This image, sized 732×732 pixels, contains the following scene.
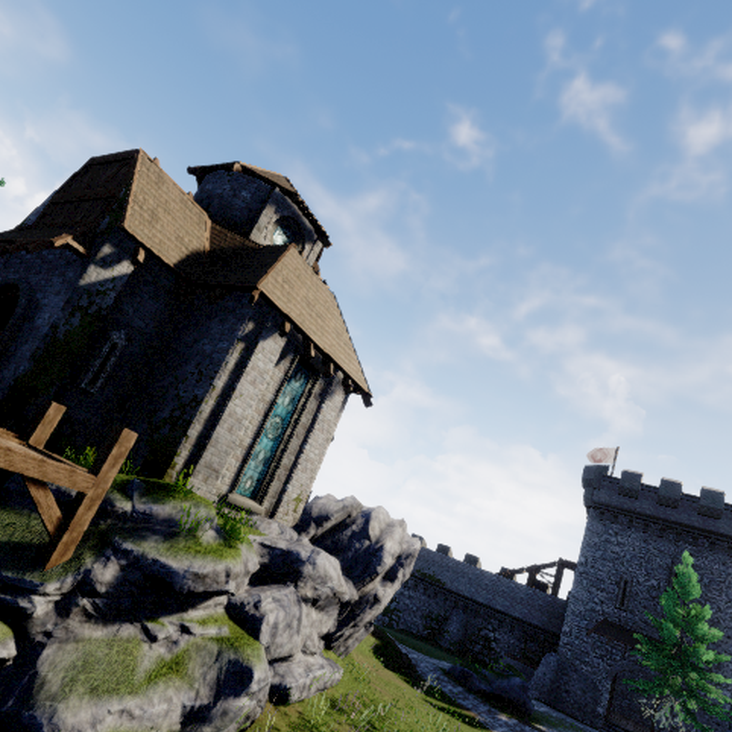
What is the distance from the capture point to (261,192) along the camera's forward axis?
1919 cm

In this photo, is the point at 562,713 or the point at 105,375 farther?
the point at 562,713

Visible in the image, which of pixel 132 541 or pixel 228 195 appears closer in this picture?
pixel 132 541

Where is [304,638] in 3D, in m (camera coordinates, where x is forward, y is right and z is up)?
(13.57, -1.74, -7.72)

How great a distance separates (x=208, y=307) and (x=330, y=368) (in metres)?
4.30

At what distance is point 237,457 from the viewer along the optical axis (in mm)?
14393

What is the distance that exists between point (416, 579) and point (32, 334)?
38.9m

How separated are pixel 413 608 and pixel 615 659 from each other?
16.7 m

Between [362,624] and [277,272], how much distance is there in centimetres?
1249

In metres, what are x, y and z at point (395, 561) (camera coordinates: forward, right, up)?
(18.38, 1.13, -7.49)

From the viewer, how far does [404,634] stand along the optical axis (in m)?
38.9

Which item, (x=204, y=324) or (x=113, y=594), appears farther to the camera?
(x=204, y=324)

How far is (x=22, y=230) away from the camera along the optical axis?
1637 cm

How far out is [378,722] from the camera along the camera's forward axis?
13.6 metres

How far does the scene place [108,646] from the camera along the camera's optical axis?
29.3 ft

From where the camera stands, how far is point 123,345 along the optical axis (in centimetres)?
1419

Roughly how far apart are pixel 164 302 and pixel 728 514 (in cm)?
3726

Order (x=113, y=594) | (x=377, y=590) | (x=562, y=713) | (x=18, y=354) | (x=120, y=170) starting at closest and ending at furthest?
1. (x=113, y=594)
2. (x=18, y=354)
3. (x=120, y=170)
4. (x=377, y=590)
5. (x=562, y=713)

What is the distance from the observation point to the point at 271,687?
11.5 m

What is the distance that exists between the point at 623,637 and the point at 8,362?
122ft

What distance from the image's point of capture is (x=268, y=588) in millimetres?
12320

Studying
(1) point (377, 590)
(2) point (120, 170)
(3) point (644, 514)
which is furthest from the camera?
(3) point (644, 514)

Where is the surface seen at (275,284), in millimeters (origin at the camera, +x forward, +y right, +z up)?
(14735, -2711, 2422)
